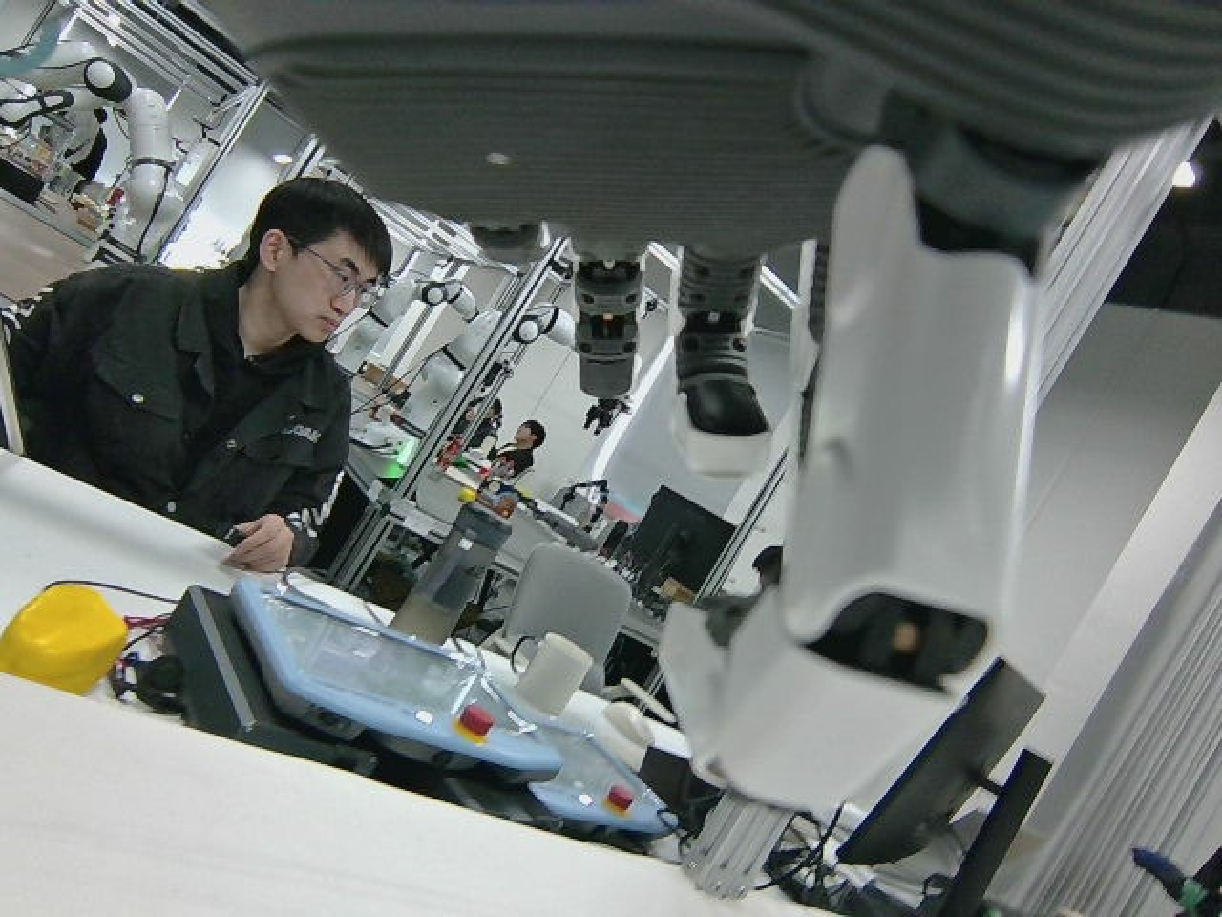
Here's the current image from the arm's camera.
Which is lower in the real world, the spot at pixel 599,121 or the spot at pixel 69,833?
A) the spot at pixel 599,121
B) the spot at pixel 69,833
B
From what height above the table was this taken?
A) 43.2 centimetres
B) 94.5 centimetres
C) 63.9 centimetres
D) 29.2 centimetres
D
